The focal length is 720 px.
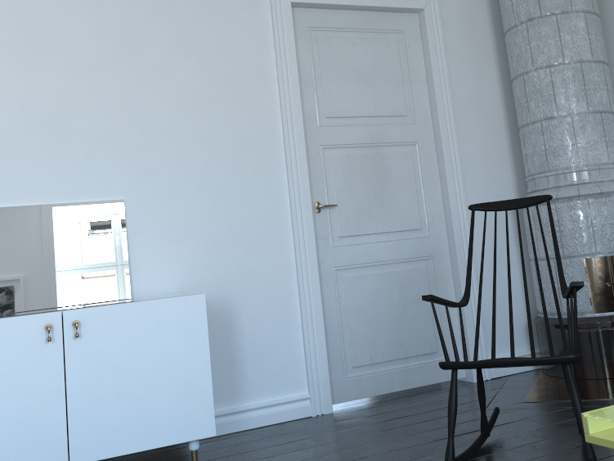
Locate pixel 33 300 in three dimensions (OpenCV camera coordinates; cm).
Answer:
(-129, 32, 355)

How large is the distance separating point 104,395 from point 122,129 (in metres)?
1.38

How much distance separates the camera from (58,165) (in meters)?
3.67

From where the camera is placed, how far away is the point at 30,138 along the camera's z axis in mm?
3636

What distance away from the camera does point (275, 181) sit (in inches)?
161

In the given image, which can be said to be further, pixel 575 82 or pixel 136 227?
pixel 575 82

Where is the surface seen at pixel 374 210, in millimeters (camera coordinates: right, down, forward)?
(410, -119, 4350)

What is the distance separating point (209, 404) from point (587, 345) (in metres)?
2.15

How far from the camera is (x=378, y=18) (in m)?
4.47

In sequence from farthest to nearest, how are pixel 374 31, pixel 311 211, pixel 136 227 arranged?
pixel 374 31 → pixel 311 211 → pixel 136 227

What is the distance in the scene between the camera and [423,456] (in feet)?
9.89

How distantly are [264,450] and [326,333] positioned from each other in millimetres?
904

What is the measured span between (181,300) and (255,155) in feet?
3.56

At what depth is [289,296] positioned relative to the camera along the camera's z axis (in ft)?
13.3

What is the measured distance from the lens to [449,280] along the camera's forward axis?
14.8ft

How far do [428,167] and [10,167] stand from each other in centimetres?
240

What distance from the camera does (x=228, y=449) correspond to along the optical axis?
3.55 metres

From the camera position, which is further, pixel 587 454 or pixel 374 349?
pixel 374 349

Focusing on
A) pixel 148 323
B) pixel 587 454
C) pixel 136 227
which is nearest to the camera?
pixel 587 454

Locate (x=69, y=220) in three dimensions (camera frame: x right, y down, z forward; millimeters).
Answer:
(-1178, -55, 3661)

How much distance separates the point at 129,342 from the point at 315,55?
2.05 meters

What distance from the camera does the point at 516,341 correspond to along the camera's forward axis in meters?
4.58

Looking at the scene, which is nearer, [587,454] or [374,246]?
[587,454]
